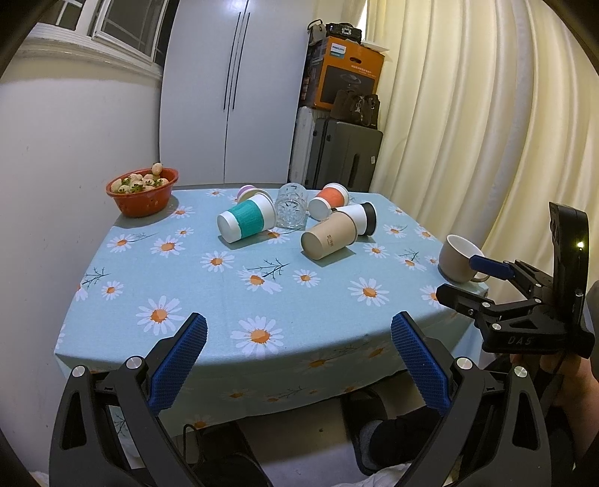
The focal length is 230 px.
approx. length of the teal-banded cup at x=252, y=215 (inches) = 4.2
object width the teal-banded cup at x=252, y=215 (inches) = 2.4
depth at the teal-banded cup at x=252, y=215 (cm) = 39.0
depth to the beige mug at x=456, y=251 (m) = 0.371
